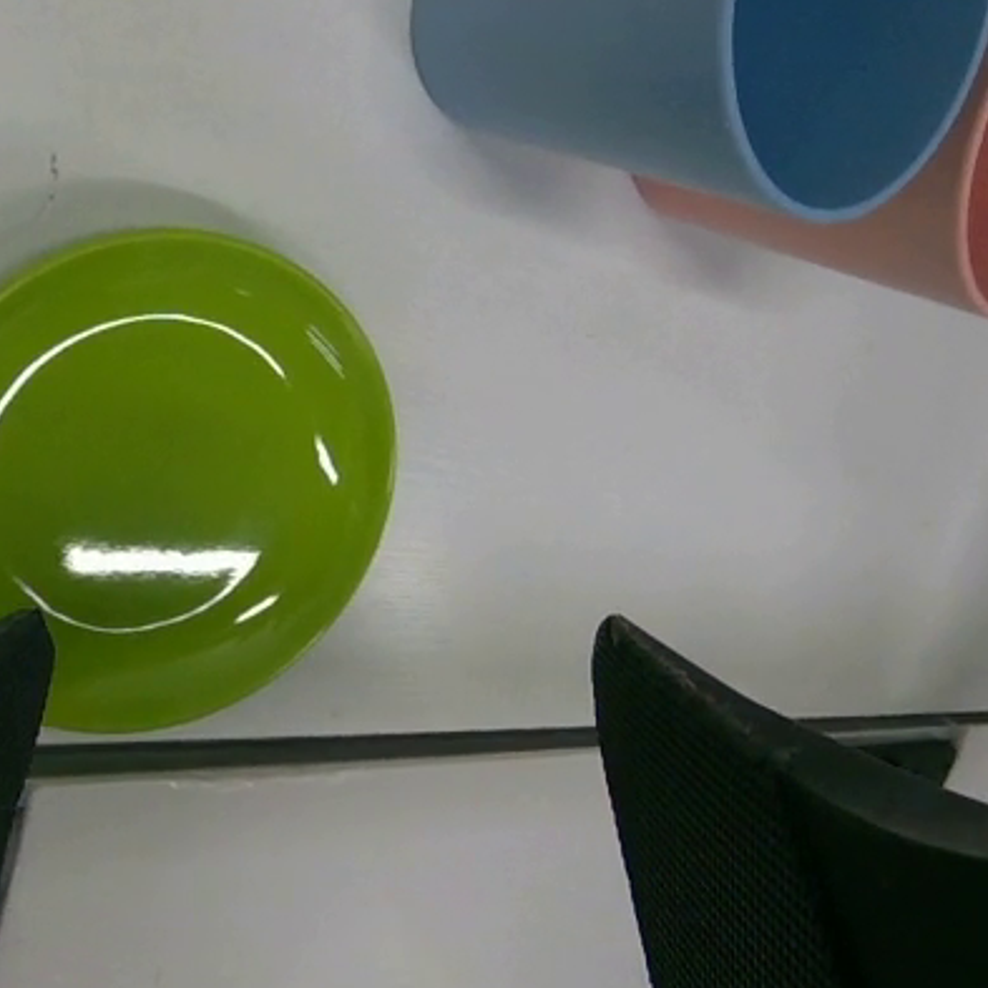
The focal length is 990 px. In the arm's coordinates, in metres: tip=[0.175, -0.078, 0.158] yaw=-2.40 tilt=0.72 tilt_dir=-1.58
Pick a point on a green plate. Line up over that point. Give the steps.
Green plate: pixel (144, 453)
Going straight down, the gripper lands at: (60, 406)
Error right in the image ≈ 0.022 m
Error up in the image ≈ -0.017 m
Image right, in the arm's axes = (cos(yaw), sin(yaw)) = (cos(-2.40), sin(-2.40)) = (-0.737, -0.675)
Image up, in the arm's axes = (-sin(yaw), cos(yaw)) = (0.675, -0.737)
Move = error right · image right + error up · image up = 0.022 · (-0.737, -0.675) + (-0.017) · (0.675, -0.737) = (-0.028, -0.002) m
Goal = tip + move = (0.175, -0.078) + (-0.028, -0.002) = (0.147, -0.080) m
Length of the move = √((-0.028)² + (-0.002)²) = 0.028 m
Lined up before the move (within 0.02 m)? 0.028 ≥ 0.02, so no
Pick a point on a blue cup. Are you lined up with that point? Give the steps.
Blue cup: pixel (770, 54)
Going straight down, the gripper lands at: (60, 406)
Error right in the image ≈ 0.172 m
Error up in the image ≈ 0.089 m
Image right, in the arm's axes = (cos(yaw), sin(yaw)) = (cos(-2.40), sin(-2.40)) = (-0.737, -0.675)
Image up, in the arm's axes = (-sin(yaw), cos(yaw)) = (0.675, -0.737)
Move = error right · image right + error up · image up = 0.172 · (-0.737, -0.675) + 0.089 · (0.675, -0.737) = (-0.067, -0.182) m
Goal = tip + move = (0.175, -0.078) + (-0.067, -0.182) = (0.108, -0.260) m
Length of the move = √((-0.067)² + (-0.182)²) = 0.194 m
Lined up (within 0.02 m)? 0.194 ≥ 0.02, so no
